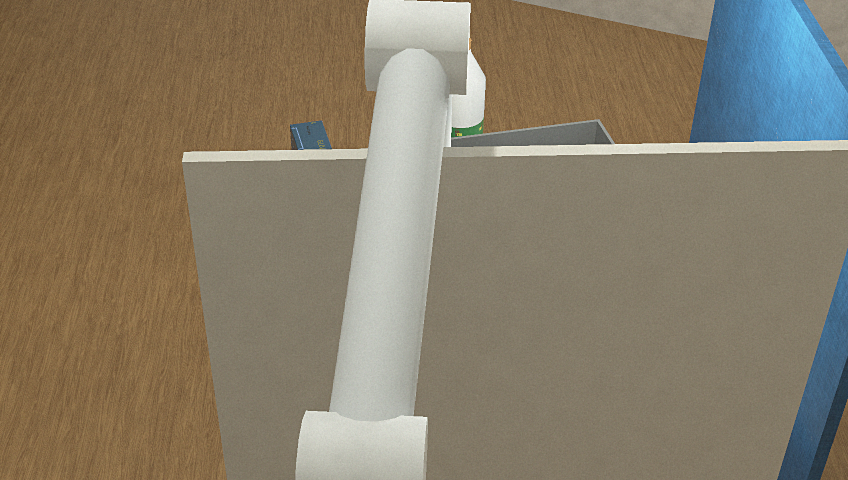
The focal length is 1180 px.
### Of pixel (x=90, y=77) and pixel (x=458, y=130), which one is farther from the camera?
pixel (x=90, y=77)

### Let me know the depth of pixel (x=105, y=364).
3.18 metres

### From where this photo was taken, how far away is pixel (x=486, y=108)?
4.20 metres

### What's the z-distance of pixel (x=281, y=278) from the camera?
1.44 metres

